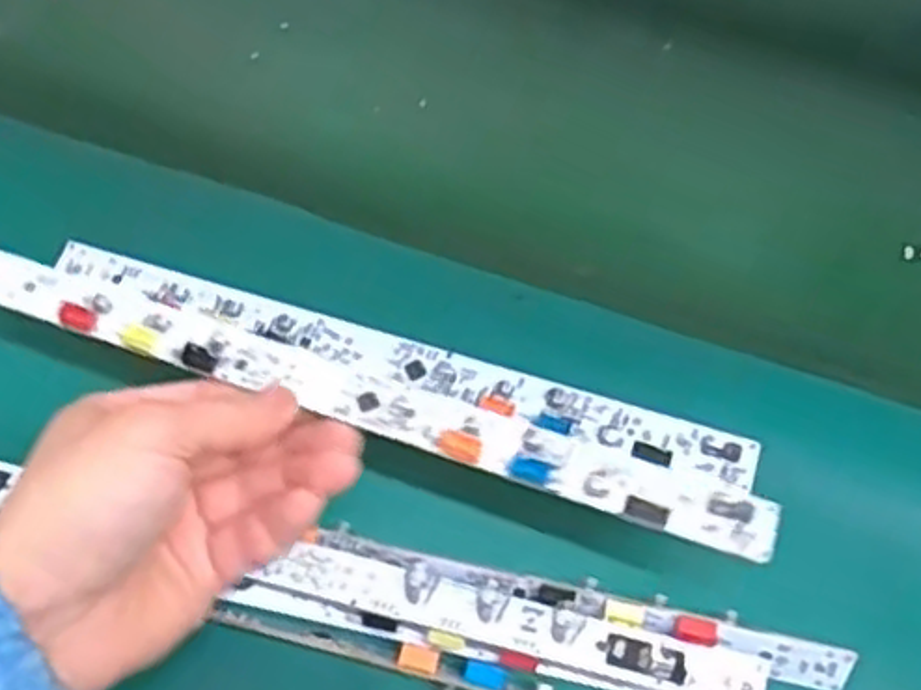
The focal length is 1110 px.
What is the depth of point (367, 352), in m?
0.436
